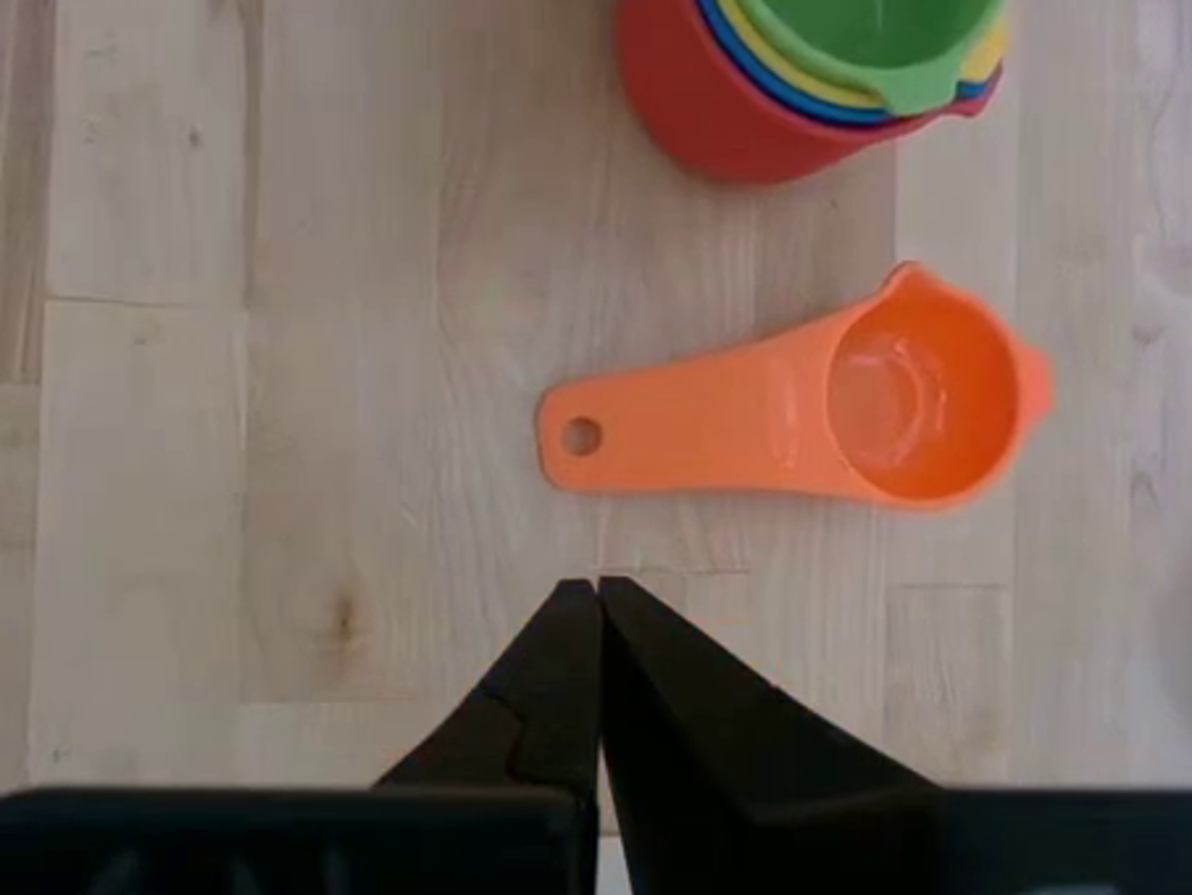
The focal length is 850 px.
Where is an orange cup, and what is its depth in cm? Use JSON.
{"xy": [880, 406], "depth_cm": 24.7}
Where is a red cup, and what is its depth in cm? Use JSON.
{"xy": [732, 135], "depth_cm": 20.8}
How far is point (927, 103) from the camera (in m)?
0.188
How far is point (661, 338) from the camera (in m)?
0.238
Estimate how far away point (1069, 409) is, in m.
0.273
